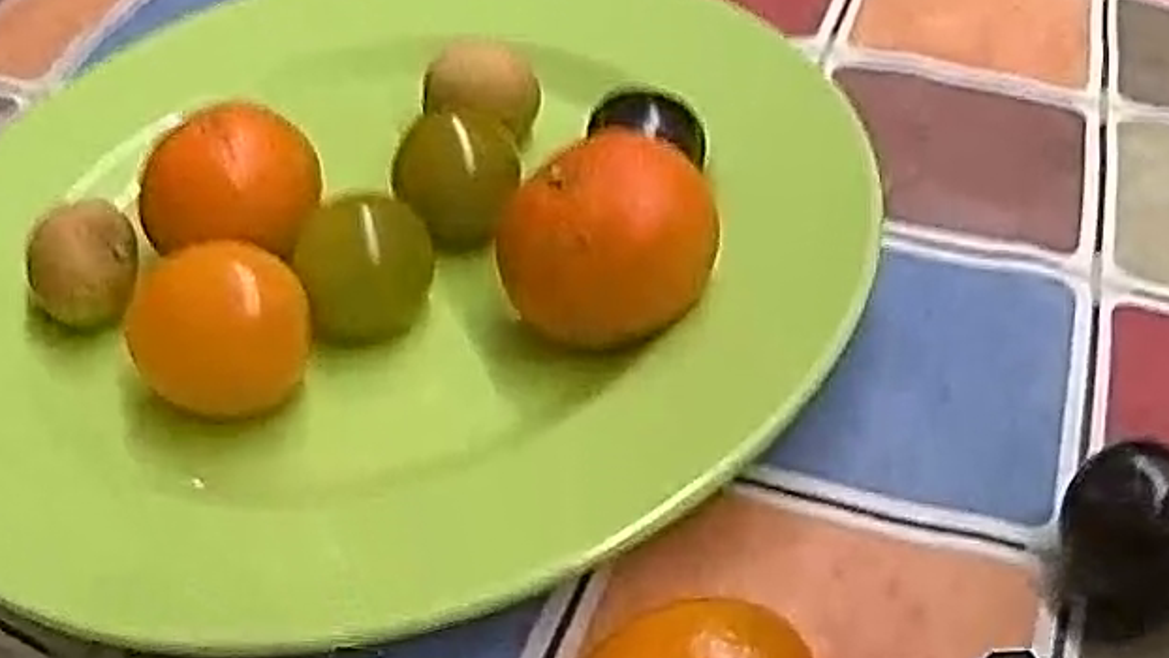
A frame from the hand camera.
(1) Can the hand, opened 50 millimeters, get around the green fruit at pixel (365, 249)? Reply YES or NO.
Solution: YES
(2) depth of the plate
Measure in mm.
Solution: The distance from the camera to the plate is 193 millimeters.
